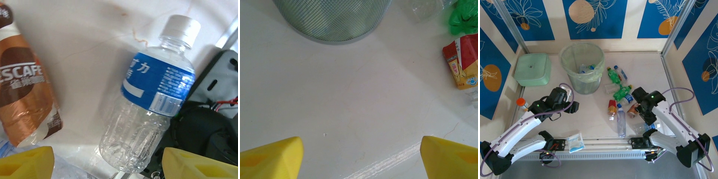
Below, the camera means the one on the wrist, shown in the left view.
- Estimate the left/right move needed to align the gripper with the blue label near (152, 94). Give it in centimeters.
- From here, 3.8 centimeters to the right.
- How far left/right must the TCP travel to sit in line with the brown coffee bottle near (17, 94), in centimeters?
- 8.3 centimeters to the left, approximately.
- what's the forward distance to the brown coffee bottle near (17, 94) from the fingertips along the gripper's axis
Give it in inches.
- 2.4 inches.
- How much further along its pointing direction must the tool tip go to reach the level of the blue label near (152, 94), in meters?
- It's 0.059 meters.
